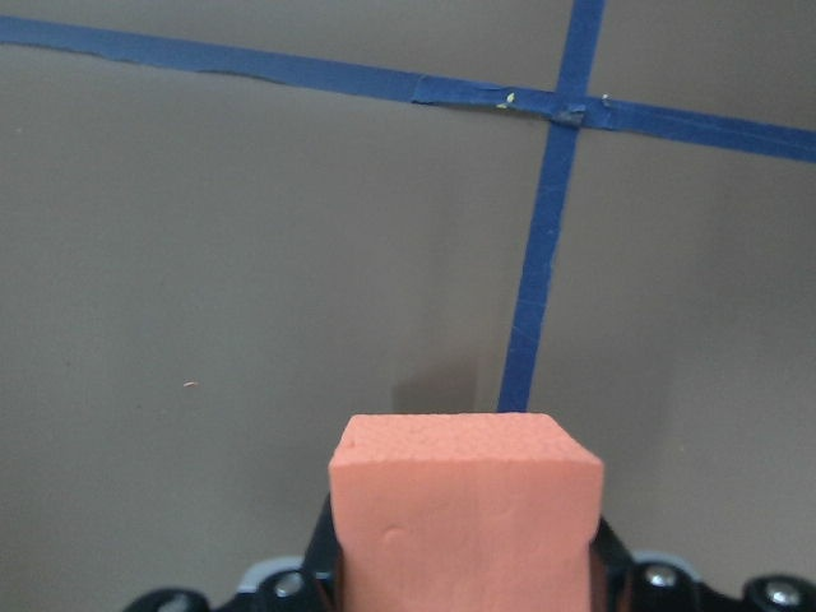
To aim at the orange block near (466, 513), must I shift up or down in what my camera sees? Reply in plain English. In this camera frame, the fingers aim at the orange block near (466, 513) once they move up.
